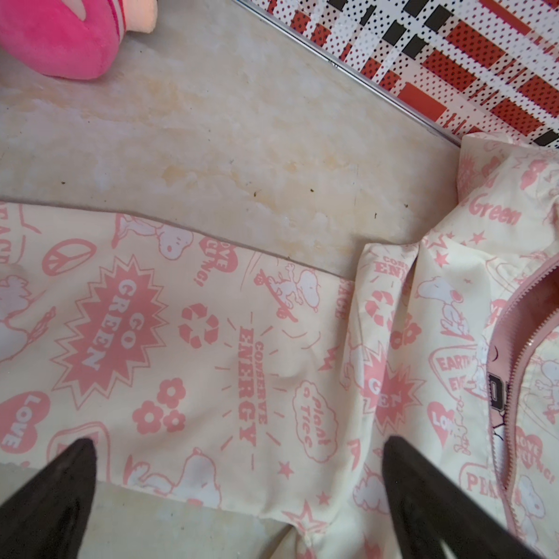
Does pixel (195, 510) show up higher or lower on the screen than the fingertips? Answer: lower
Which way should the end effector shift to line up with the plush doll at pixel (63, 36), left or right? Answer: left
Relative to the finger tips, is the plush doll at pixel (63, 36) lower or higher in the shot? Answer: higher
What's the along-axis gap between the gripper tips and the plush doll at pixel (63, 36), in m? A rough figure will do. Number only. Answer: 0.19
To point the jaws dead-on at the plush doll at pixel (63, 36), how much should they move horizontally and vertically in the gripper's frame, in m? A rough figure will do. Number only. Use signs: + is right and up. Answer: -0.11, 0.13
